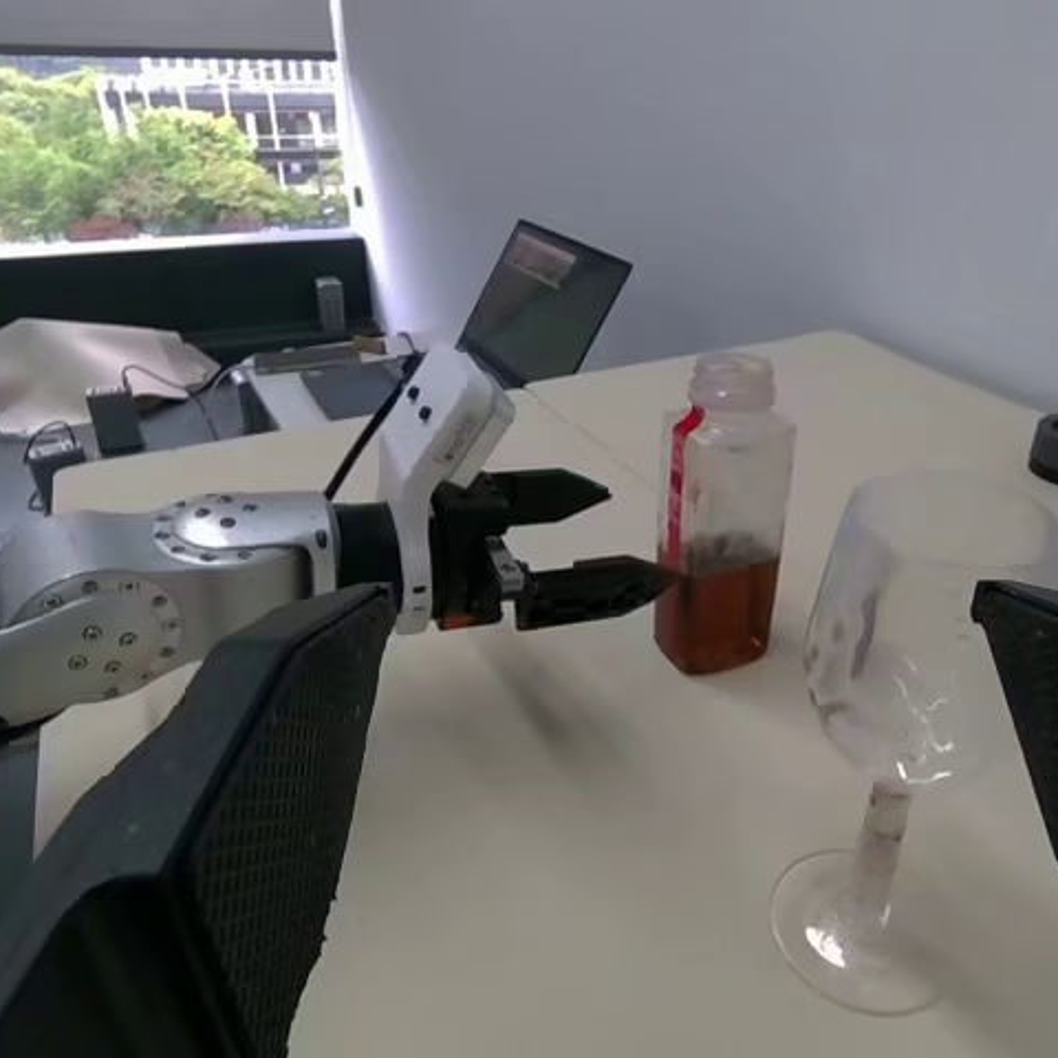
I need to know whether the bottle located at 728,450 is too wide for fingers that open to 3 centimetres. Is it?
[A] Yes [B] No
A
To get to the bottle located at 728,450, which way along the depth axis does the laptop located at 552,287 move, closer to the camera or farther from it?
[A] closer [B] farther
A
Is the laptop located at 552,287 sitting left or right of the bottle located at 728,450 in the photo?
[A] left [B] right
A
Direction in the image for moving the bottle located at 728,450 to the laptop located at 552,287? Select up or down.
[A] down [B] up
B
